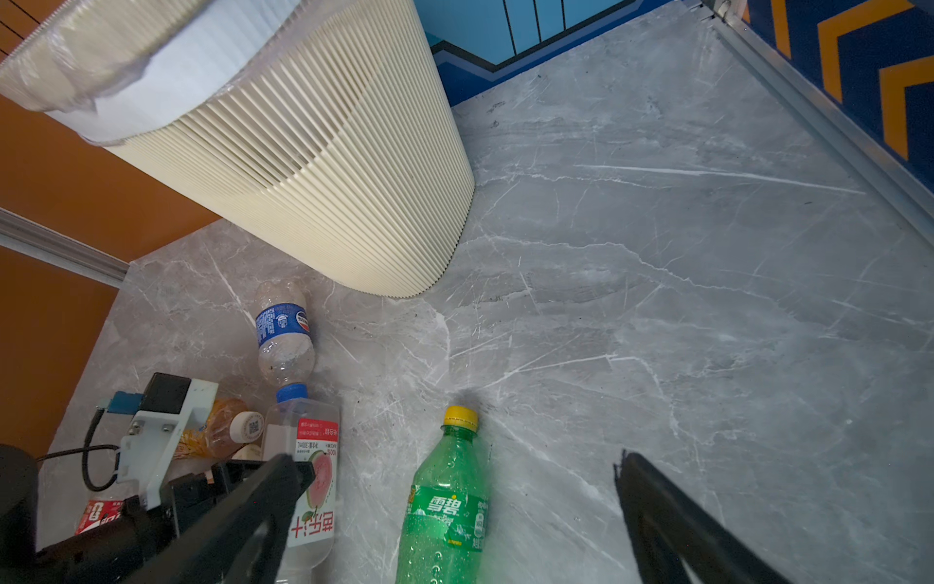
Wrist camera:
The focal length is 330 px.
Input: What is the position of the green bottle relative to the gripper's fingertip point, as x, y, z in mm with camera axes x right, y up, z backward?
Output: (-7, -101, -137)
